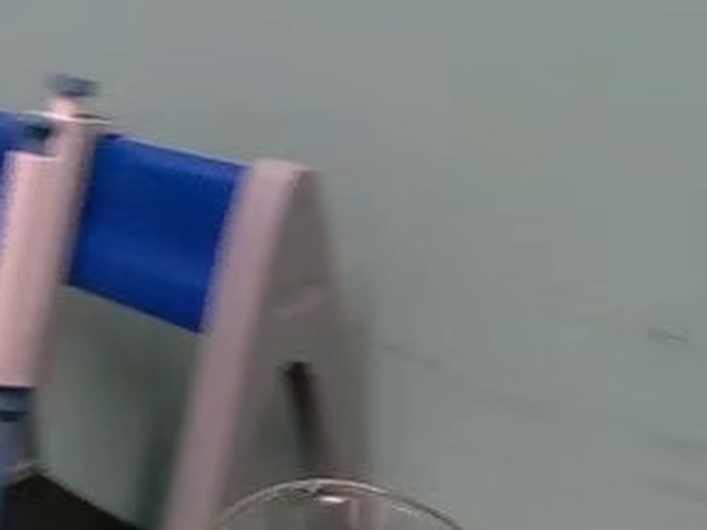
- Depth of the point at (535,156) from the viewer?
- 15.8 inches
- Which is further off, the point at (346,499) or the point at (587,168)?
- the point at (587,168)
- What is the depth value of the point at (686,191)?
- 14.5 inches
- How far away from the viewer does the point at (607,67) sit?
- 14.9 inches
